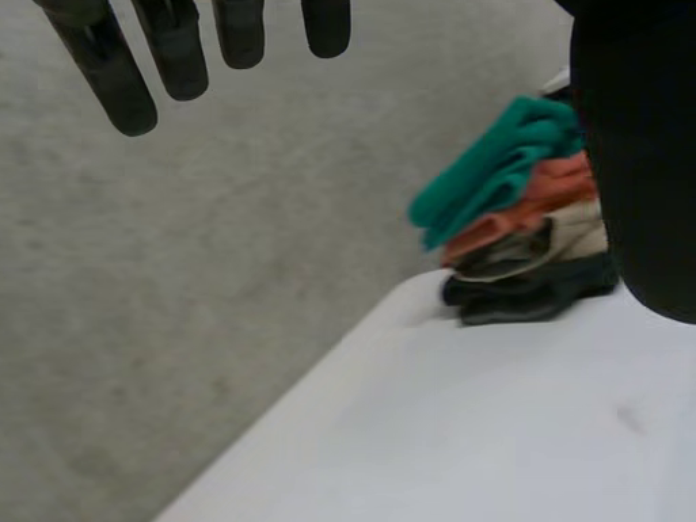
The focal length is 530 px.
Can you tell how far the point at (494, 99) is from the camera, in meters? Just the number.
1.464
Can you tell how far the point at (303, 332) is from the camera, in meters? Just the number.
0.856
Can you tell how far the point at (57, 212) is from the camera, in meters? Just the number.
0.636
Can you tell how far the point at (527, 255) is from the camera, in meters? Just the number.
0.606
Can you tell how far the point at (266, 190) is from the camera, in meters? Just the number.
0.862
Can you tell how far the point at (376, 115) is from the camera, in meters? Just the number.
1.094
